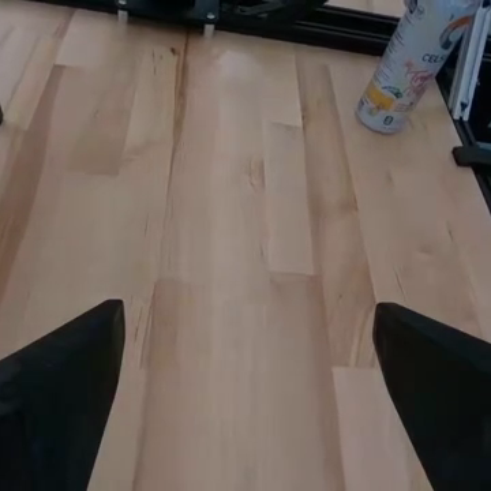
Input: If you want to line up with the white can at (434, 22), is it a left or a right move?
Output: Looks like right.
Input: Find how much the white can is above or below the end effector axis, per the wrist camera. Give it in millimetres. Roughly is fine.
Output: Estimate: 113 mm up.
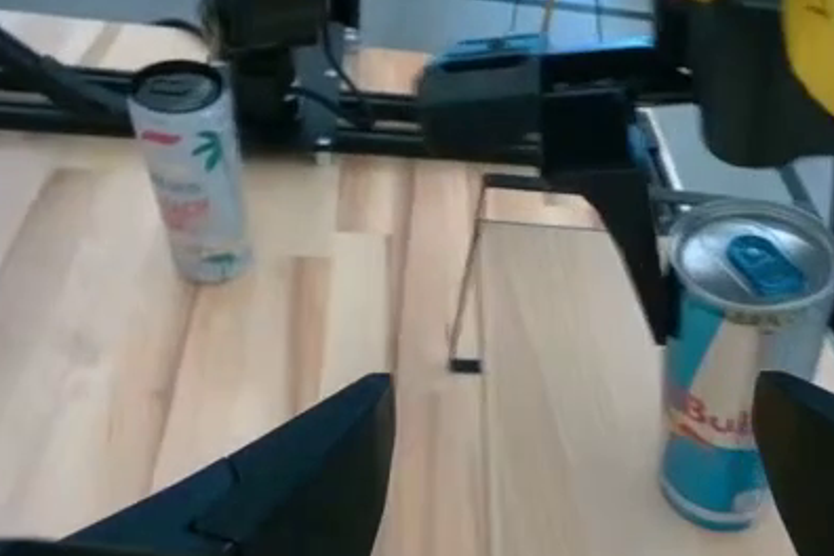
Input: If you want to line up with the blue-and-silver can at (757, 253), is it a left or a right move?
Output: Looks like right.
